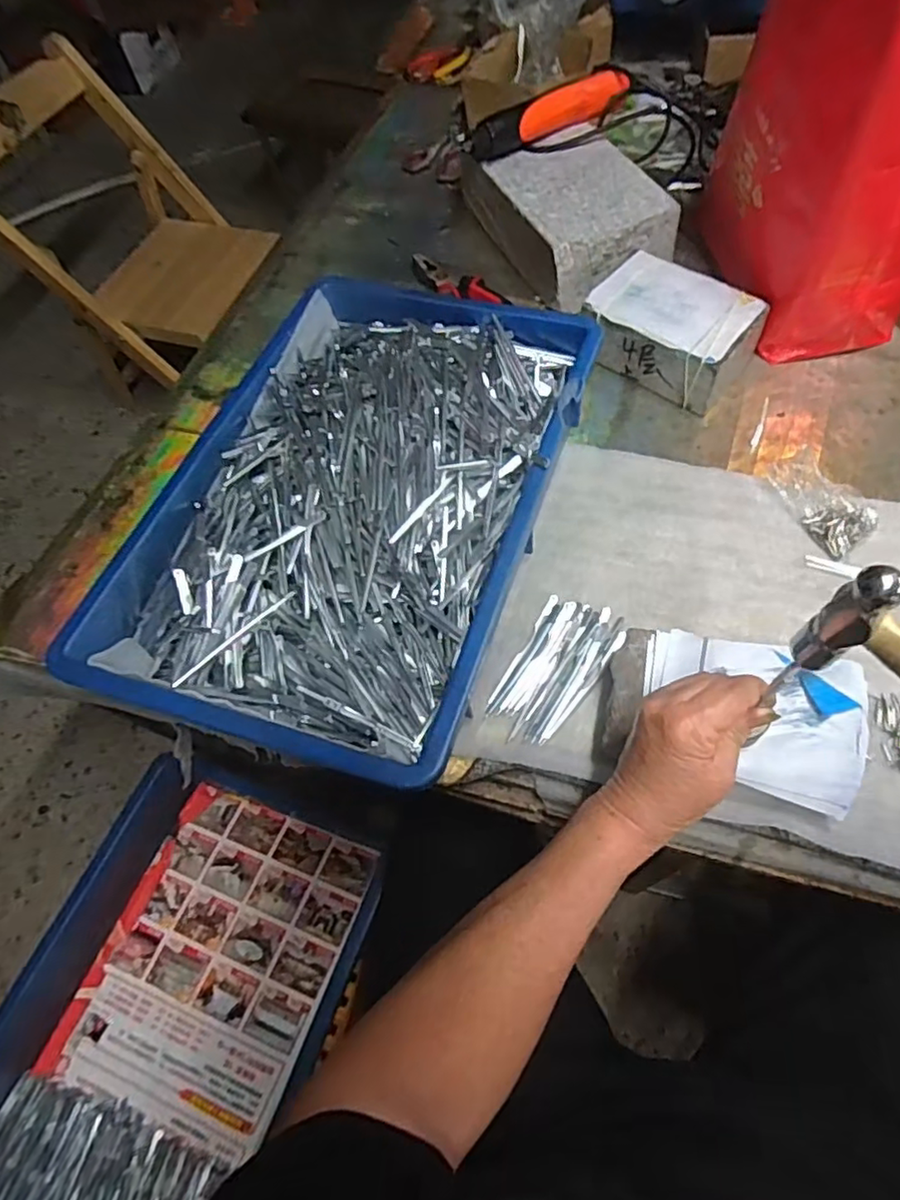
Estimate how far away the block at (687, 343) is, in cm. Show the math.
Edge pixels: (591, 291), (745, 368)
Actual size parallel to the image plane: about 16.9 cm
Size in pixels = sqrt((745 - 591)^2 + (368 - 291)^2) = 172 px
Focal length: about 630 px
Depth = focal length * actual size / size in pixels = 630 * 16.9 / 172 = 61.9 cm
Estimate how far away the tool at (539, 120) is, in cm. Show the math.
Edge pixels: (467, 148), (630, 81)
Actual size parallel to the image plane: about 19.0 cm
Size in pixels = sqrt((630 - 467)^2 + (148 - 81)^2) = 176 px
Depth = focal length * actual size / size in pixels = 630 * 19.0 / 176 = 68.0 cm
